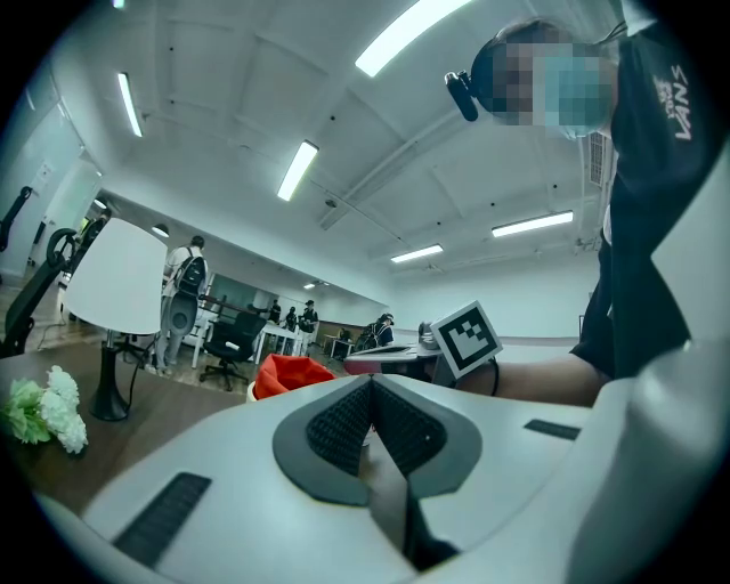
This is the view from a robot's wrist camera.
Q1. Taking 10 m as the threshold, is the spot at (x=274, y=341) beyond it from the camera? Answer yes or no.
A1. no

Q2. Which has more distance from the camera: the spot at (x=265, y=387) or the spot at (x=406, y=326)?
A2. the spot at (x=406, y=326)

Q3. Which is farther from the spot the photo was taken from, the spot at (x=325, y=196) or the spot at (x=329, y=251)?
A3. the spot at (x=329, y=251)

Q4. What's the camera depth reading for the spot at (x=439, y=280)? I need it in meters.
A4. 4.35 m

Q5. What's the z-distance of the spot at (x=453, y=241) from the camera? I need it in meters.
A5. 3.37 m

